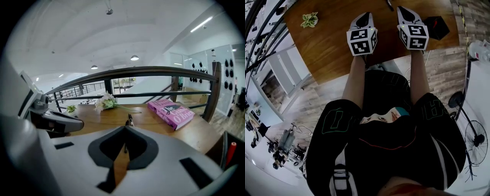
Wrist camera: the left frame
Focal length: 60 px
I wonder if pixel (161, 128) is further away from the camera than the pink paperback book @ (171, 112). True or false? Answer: false
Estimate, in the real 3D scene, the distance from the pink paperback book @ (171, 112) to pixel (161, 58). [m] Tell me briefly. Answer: Estimated: 3.62 meters.
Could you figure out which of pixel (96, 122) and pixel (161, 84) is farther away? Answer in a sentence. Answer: I'd go with pixel (161, 84).
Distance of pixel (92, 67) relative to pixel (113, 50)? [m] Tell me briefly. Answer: 2.01 meters or so.
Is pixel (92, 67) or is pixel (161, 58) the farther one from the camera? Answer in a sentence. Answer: Pixel (92, 67), it's more distant.
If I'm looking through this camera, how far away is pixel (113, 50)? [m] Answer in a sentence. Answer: I'd say 3.46 meters.
